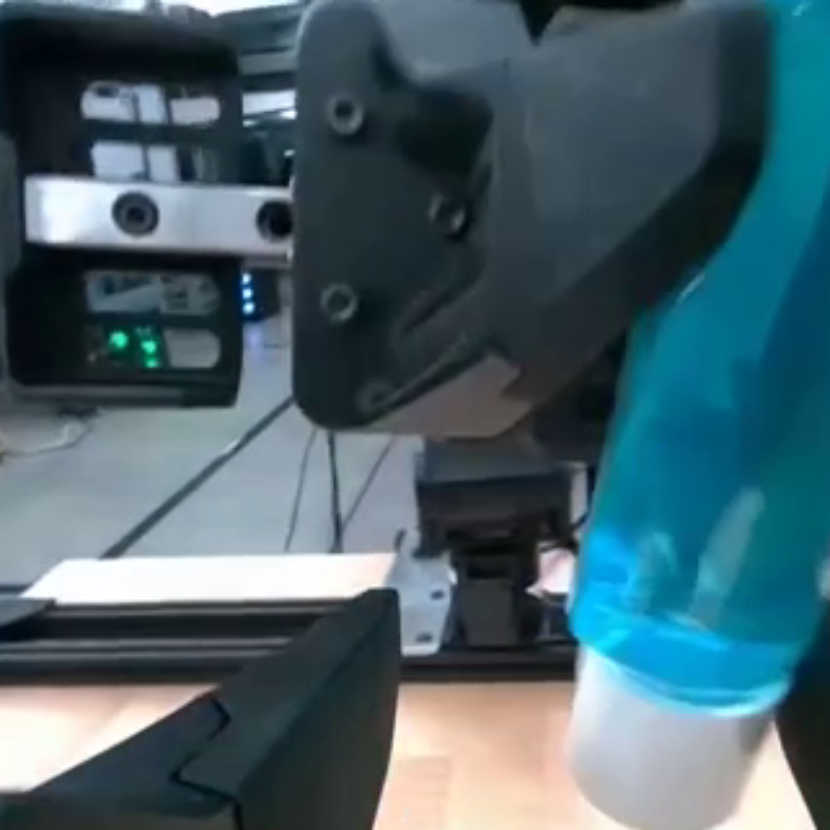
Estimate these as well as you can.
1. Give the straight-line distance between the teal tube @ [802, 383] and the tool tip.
Distance is 5.0 centimeters.
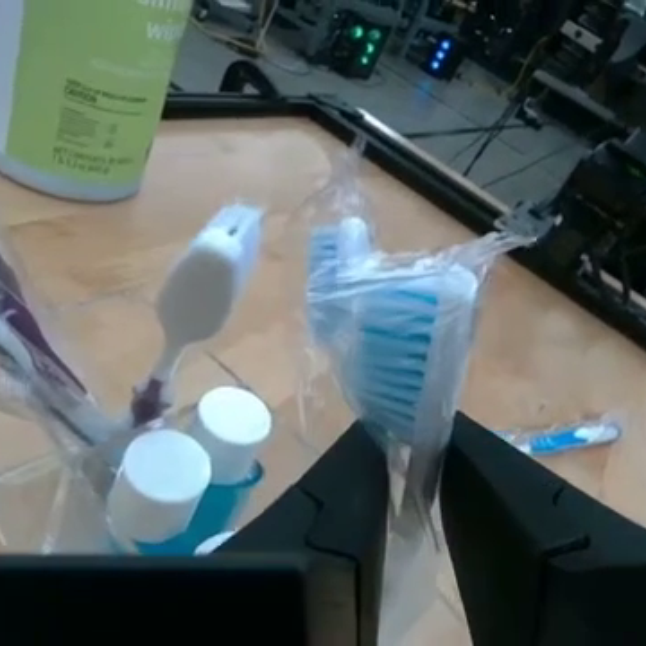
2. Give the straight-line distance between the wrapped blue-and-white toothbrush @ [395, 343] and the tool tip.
Distance is 2.6 centimeters.
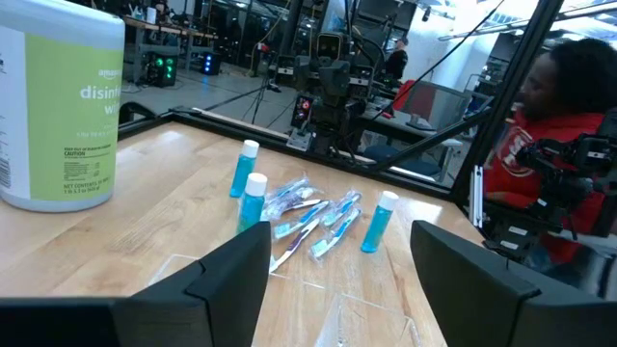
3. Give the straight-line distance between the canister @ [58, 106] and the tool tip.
Distance is 33.3 centimeters.
